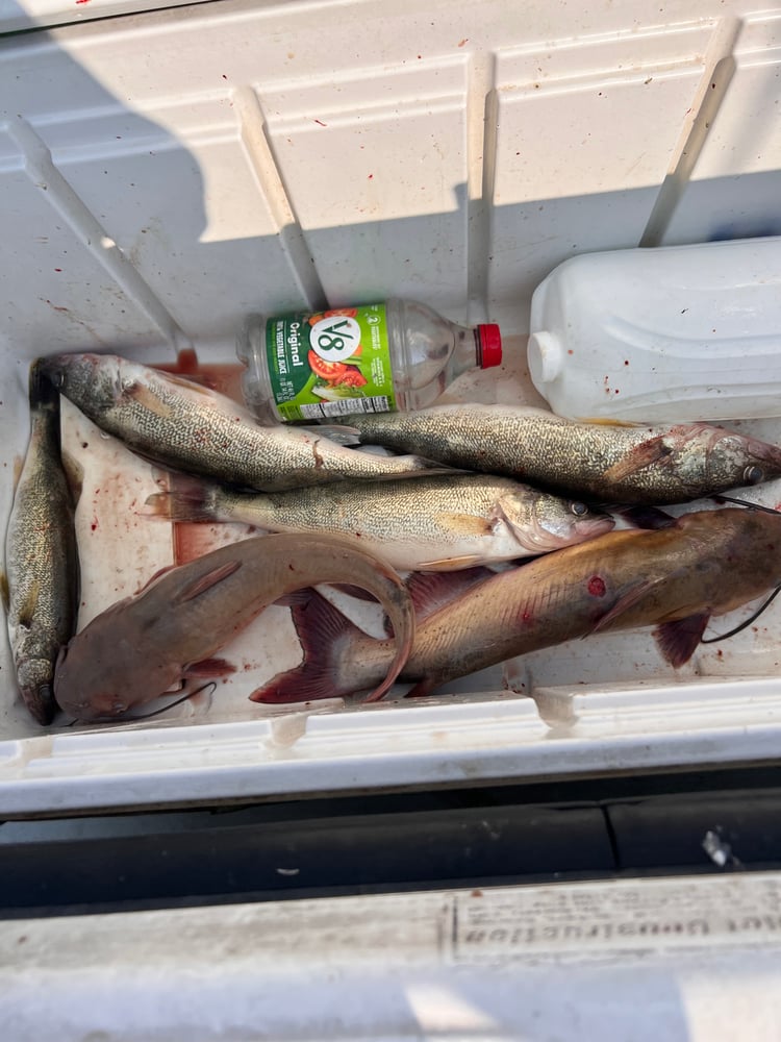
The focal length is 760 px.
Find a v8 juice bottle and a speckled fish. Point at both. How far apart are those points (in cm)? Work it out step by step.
V8 juice bottle: at (357, 361), depth ~ 63.4 cm
Speckled fish: at (403, 515), depth ~ 67.3 cm
Offset in the image plane ~ 13.5 cm
Depth offset = 67.3 - 63.4 = 3.9 cm
Straight-line distance = sqrt(offset in the image plane**2 + depth offset**2) = sqrt(13.5**2 + 3.9**2) = 14.1 cm
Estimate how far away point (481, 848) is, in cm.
44.2
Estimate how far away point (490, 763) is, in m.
0.470
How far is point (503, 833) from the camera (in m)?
0.448
